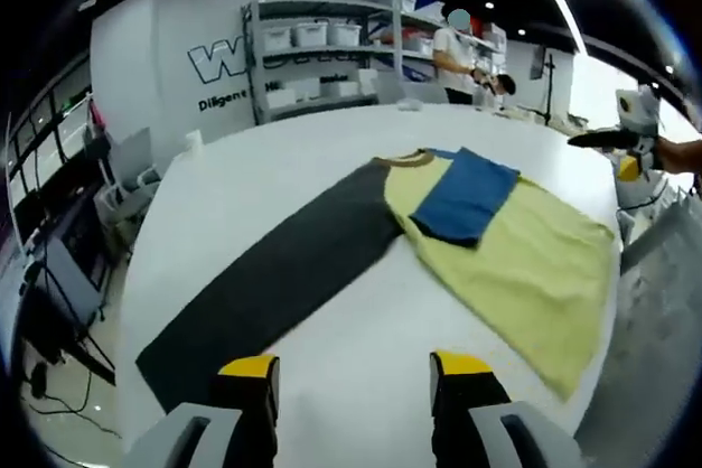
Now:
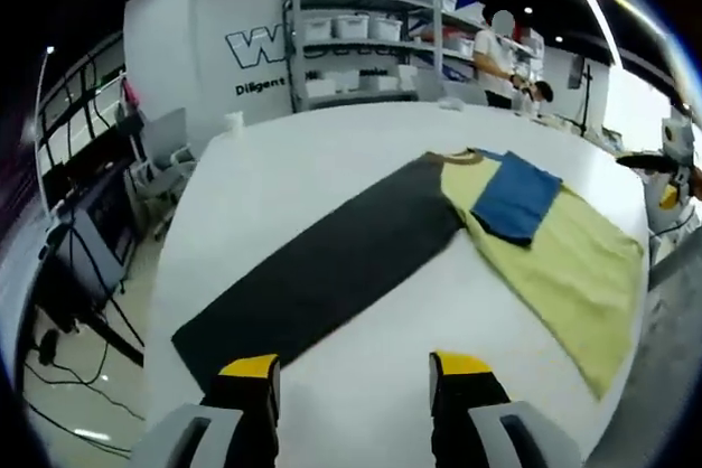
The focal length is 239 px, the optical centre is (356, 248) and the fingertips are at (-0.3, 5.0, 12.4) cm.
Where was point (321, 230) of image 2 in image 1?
[264, 247]
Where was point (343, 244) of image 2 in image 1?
[282, 260]
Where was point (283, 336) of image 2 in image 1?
[229, 352]
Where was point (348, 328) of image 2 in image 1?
[285, 342]
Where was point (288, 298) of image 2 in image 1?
[232, 315]
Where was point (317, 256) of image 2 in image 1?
[259, 274]
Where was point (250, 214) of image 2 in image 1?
[209, 231]
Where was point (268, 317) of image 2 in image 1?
[215, 335]
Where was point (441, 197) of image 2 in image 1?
[383, 204]
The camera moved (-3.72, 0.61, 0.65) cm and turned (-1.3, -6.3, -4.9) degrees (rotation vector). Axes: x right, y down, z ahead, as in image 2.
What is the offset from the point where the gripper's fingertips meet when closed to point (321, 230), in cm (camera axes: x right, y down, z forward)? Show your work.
Match in image 1: (264, 247)
Lens distortion: too large to triangulate
Depth by eye ≈ 25.7 cm
Right of the camera = (x - centre x) · depth / focal length = (321 - 356) · 25.7 / 239 = -3.8 cm
Down from the camera = (y - centre y) · depth / focal length = (230 - 248) · 25.7 / 239 = -1.9 cm
From the fingertips = (right, down, depth) - fingertips = (-3.8, -1.9, 25.7) - (-0.3, 5.0, 12.4) = (-3.5, -6.9, 13.3) cm
Between the fingers? no
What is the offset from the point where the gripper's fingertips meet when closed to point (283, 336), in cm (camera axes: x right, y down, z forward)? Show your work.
Match in image 1: (229, 352)
Lens distortion: too large to triangulate
Depth by eye ≈ 16.4 cm
Right of the camera ≈ -5.4 cm
Down from the camera ≈ 6.6 cm
From the fingertips = (right, down, depth) - fingertips = (-5.4, 6.6, 16.4) - (-0.3, 5.0, 12.4) = (-5.1, 1.6, 4.0) cm
Between the fingers? no
